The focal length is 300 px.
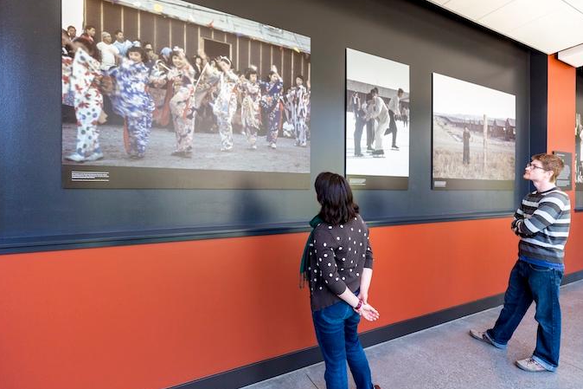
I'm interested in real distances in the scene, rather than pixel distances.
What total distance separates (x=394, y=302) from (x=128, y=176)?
2.52 meters

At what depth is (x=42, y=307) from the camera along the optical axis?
5.26 ft

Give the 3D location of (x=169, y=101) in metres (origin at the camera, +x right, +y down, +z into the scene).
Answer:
(-0.81, -0.61, 2.02)

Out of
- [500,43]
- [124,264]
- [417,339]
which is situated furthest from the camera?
[500,43]

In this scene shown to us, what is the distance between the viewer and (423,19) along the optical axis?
3257 mm

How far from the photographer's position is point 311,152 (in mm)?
2582

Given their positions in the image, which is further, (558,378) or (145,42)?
(558,378)

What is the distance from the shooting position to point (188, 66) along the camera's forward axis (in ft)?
6.79

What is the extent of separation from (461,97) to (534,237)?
6.14ft

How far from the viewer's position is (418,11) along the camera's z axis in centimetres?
322

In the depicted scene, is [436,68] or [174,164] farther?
[436,68]

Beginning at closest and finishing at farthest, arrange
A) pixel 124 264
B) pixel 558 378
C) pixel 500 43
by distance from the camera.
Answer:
1. pixel 124 264
2. pixel 558 378
3. pixel 500 43

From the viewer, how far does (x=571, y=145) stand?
15.0ft

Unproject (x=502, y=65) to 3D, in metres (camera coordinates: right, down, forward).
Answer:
(2.73, -1.67, 3.96)

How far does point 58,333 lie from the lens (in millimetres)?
1643

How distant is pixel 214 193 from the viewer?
7.18 ft

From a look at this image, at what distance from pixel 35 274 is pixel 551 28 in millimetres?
5216

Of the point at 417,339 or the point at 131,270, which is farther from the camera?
the point at 417,339

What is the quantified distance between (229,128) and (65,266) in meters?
1.30

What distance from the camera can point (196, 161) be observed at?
2.11m

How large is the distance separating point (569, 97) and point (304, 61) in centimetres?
441

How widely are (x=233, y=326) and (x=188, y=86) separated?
1693 millimetres

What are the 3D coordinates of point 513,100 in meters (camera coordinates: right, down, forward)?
(2.96, -1.26, 4.09)
